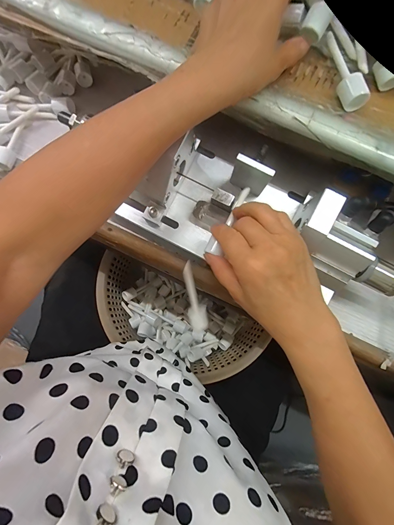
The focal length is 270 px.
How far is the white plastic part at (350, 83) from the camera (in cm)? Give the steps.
Edges: (327, 33), (359, 109)
Physical size ≈ 7.4 cm
Apparent size = sqrt((359 - 327)^2 + (109 - 33)^2) = 82 px
Distance from the camera = focal length * physical size / apparent size = 270 * 7.4 / 82 = 24.4 cm
